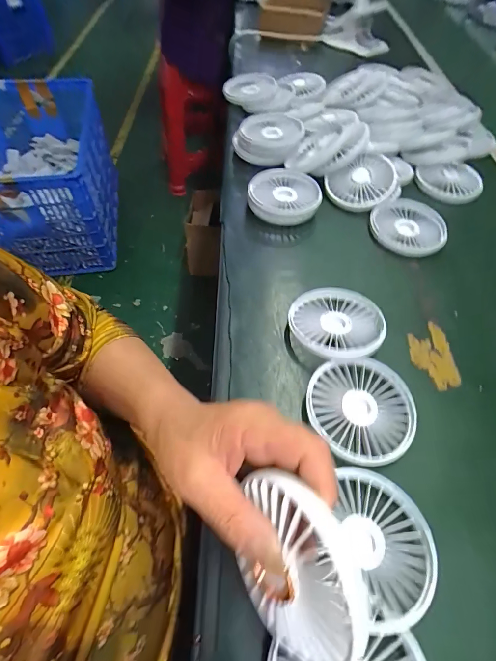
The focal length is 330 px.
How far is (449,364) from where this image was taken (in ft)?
1.027

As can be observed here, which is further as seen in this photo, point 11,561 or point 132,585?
point 132,585

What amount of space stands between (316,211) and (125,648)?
0.454 metres

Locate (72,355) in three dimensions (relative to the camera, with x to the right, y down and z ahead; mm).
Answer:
(-144, 20, 271)

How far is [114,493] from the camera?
0.227 metres

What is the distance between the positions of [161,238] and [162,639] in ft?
3.980

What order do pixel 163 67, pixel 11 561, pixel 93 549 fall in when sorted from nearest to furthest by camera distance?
pixel 11 561, pixel 93 549, pixel 163 67

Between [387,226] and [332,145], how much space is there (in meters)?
0.135

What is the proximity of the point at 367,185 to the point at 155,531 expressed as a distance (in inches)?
17.74

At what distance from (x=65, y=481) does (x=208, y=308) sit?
101.3 centimetres

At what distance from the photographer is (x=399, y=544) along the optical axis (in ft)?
0.725

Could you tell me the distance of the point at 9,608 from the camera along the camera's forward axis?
6.40 inches

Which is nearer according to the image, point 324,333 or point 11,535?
point 11,535

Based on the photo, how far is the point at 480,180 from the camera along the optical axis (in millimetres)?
454

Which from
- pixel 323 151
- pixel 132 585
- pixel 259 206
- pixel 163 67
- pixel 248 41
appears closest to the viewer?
pixel 132 585

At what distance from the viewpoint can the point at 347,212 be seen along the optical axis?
0.433 m

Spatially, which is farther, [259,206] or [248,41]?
[248,41]

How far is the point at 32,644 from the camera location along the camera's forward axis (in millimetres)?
169

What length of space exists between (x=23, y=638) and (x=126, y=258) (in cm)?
124.8

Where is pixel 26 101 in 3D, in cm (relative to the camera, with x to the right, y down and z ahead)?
(-74.2, -76.6, 111.1)

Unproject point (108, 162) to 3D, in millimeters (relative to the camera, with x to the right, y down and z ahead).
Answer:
(-518, -626, 1234)

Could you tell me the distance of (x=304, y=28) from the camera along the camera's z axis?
74.1 cm

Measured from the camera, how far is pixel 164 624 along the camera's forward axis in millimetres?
275
